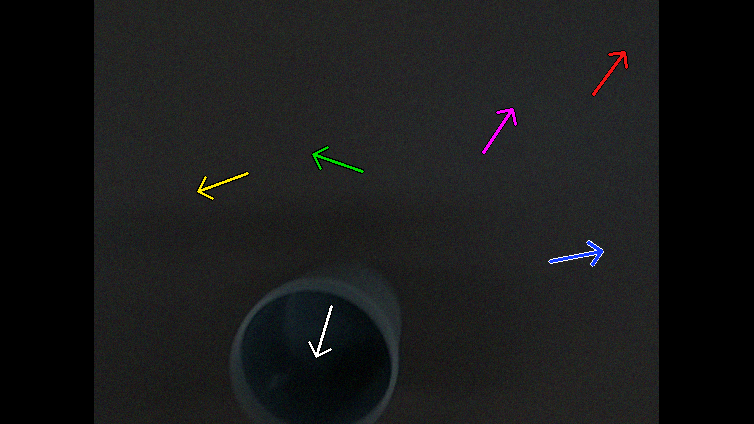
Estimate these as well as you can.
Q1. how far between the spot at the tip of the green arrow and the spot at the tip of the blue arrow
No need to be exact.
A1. It's about 0.19 m.

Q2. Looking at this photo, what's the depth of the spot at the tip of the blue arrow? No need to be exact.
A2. 0.39 m.

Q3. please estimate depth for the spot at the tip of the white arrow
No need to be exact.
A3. Maybe 0.40 m.

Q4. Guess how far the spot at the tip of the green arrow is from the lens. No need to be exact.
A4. Looks like 0.40 m.

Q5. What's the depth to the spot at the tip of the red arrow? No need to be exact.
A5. It's about 0.38 m away.

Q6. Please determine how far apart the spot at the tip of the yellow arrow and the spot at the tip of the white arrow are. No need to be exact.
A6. approx 0.13 m

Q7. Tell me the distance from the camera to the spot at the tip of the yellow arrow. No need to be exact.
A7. 0.41 m.

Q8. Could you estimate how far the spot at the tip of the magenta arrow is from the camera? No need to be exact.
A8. About 0.39 m from the camera.

